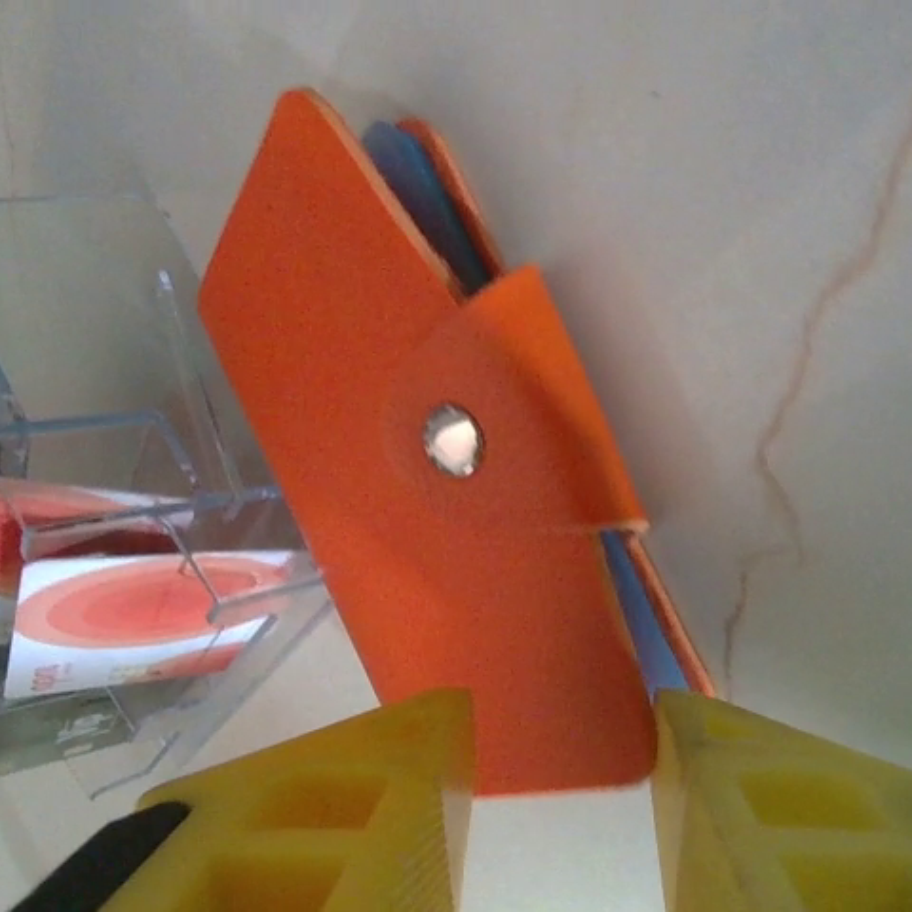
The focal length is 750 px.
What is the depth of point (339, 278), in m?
0.106
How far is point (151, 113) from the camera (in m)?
0.160
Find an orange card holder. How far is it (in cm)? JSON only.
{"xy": [468, 580], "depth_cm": 10.8}
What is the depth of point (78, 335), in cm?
15.3
